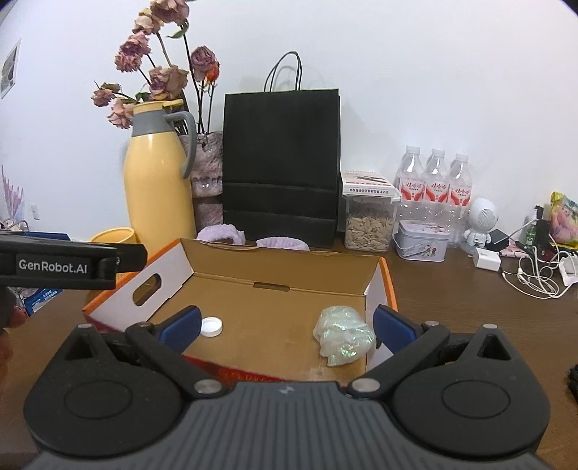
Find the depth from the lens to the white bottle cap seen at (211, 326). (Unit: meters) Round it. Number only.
0.32
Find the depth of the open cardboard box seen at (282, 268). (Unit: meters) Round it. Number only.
0.41
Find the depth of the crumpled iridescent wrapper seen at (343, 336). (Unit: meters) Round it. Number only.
0.26
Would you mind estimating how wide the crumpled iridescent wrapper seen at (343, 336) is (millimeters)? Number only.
56
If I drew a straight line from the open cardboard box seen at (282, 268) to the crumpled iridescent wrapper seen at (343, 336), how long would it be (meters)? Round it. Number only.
0.18
